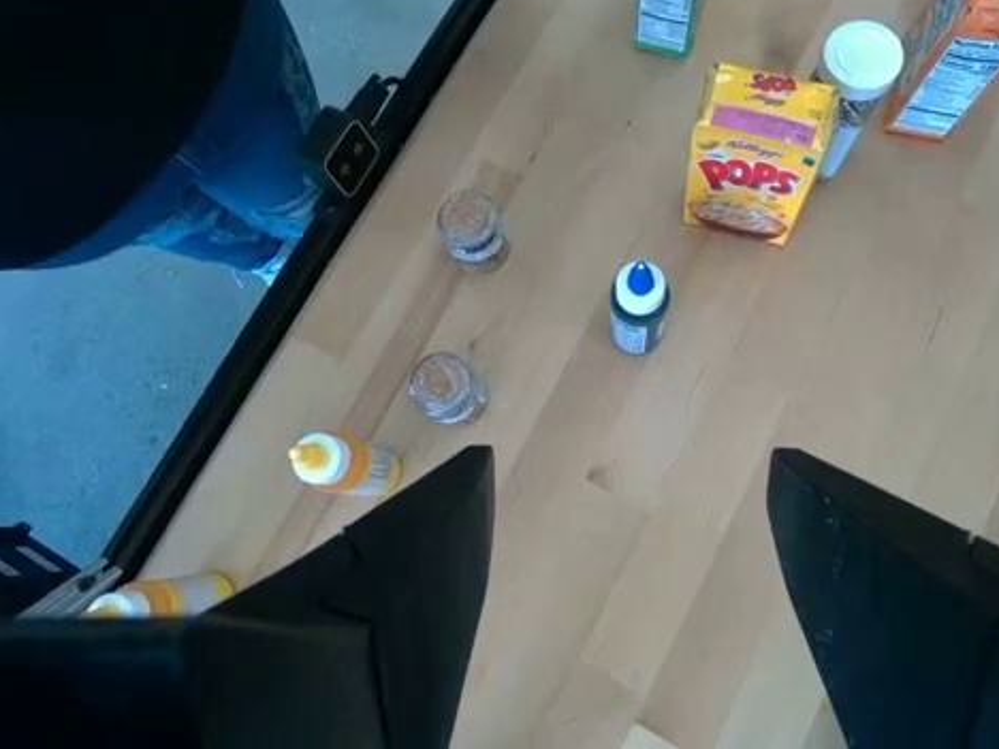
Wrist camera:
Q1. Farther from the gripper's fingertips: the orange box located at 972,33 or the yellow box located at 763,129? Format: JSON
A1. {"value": "orange box"}

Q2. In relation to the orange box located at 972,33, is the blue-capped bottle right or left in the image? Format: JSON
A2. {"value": "left"}

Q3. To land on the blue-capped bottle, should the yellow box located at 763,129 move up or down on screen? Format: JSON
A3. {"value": "down"}

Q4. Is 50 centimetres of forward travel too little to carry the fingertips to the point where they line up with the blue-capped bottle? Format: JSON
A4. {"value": false}

